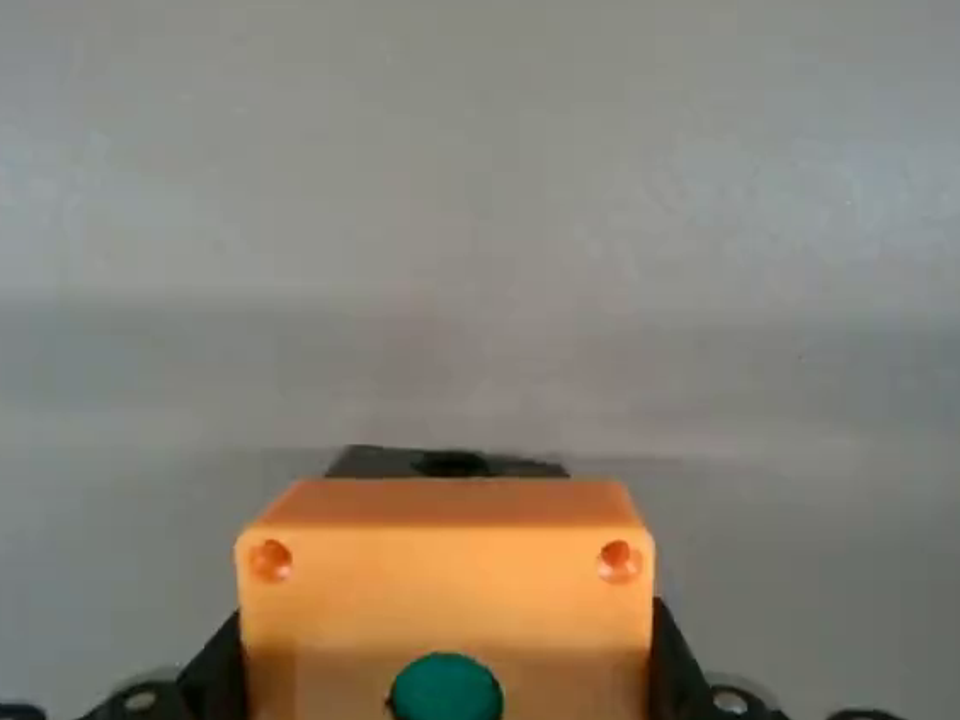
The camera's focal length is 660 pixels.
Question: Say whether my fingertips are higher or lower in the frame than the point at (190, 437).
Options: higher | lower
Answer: lower

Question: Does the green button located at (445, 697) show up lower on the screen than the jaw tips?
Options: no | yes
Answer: yes

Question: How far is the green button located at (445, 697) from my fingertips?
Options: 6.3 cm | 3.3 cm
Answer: 3.3 cm

